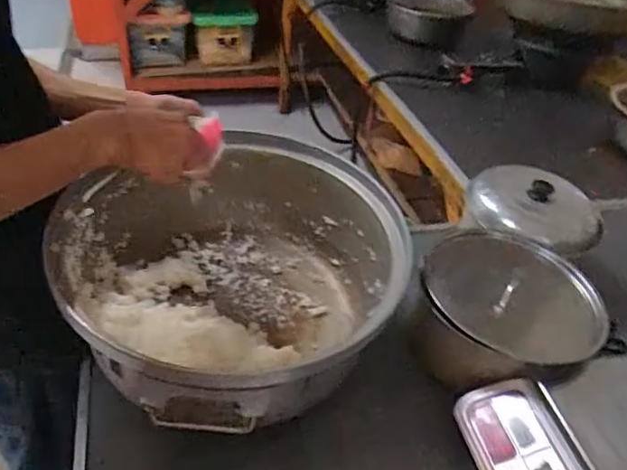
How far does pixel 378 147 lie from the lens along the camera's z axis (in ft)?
7.442

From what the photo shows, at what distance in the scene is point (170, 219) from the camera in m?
0.945

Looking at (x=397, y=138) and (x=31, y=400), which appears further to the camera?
(x=397, y=138)

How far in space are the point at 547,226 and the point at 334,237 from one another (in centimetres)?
35.6

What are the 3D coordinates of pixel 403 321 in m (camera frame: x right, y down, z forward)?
(0.124, 0.119, 0.756)

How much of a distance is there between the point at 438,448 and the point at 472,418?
5.8cm

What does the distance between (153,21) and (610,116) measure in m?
2.096

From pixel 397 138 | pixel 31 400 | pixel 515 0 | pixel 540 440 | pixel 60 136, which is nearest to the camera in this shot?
pixel 60 136

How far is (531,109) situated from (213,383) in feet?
5.322

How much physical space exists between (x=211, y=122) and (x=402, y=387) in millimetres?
439

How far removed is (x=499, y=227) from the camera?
913mm

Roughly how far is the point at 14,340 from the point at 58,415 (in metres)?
0.136

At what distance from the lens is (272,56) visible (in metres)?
2.776

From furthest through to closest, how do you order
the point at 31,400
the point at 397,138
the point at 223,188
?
the point at 397,138 > the point at 223,188 > the point at 31,400

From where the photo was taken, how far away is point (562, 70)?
1716 mm

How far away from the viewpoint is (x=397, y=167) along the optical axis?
2.317 m

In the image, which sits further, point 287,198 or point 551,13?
point 551,13

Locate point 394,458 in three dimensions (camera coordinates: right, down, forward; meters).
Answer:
(0.103, 0.287, 0.709)

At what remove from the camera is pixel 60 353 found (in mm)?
719

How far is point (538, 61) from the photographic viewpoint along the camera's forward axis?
1.705 metres

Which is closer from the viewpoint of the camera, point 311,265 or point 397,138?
point 311,265

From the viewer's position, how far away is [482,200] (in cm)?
96.2

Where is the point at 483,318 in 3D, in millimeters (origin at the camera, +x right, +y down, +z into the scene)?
(231, 113, 747)
